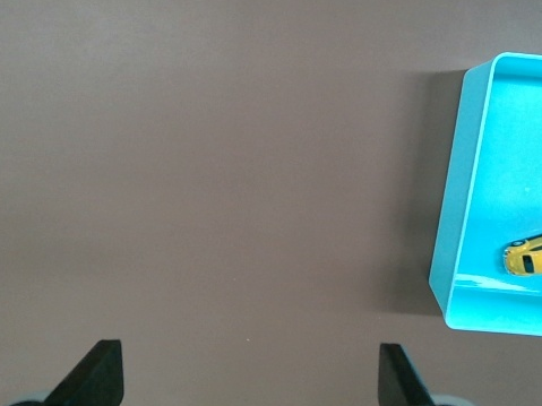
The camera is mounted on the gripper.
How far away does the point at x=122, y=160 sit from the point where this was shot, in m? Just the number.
0.596
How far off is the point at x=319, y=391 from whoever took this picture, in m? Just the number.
0.661
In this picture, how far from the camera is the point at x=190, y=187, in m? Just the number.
0.600
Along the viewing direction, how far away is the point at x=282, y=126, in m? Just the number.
0.576
